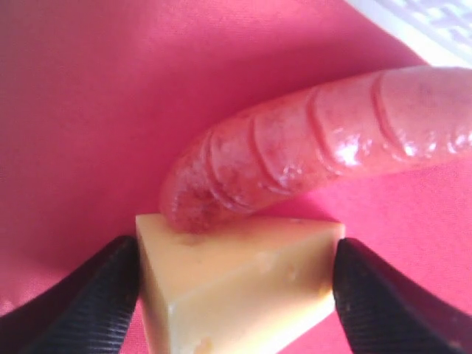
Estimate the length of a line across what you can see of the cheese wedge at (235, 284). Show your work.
Real span ≈ 5.6 cm
Edge pixels: (143, 284), (330, 284)
Apparent span = 330 − 143 = 187 px
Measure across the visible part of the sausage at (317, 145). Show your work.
Real span ≈ 2.4 cm
Edge pixels: (301, 90), (328, 182)
Apparent span = √((328 − 301)² + (182 − 90)²) = 96 px
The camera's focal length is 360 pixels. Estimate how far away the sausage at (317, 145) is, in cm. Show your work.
Depth = focal length × real span ÷ apparent span = 360 × 2.4 ÷ 96 = 9.0 cm
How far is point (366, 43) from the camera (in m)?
0.10
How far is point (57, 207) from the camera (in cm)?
11.2
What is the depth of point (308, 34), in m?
0.10
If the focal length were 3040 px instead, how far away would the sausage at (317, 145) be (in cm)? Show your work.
Depth = focal length × real span ÷ apparent span = 3040 × 2.4 ÷ 96 = 76.0 cm
